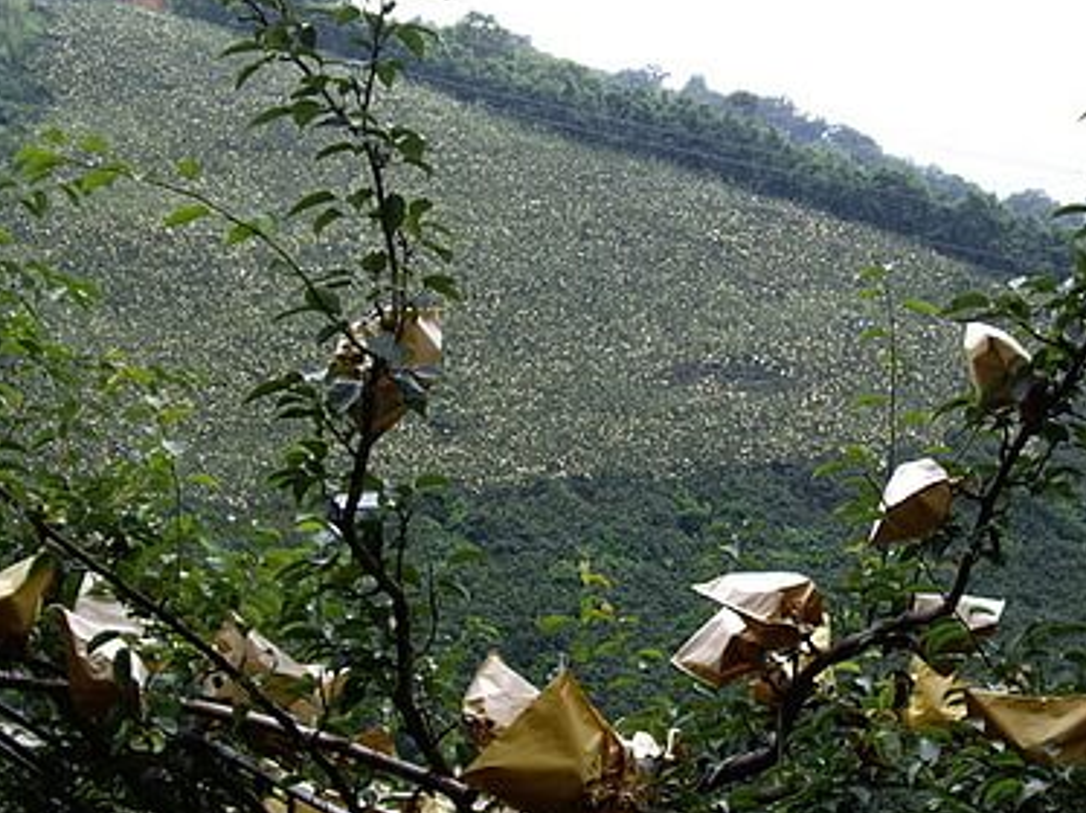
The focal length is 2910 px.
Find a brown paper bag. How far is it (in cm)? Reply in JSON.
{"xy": [553, 759], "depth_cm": 294.5}
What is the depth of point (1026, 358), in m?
3.114
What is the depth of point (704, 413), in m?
4.105
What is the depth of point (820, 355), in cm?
413.1
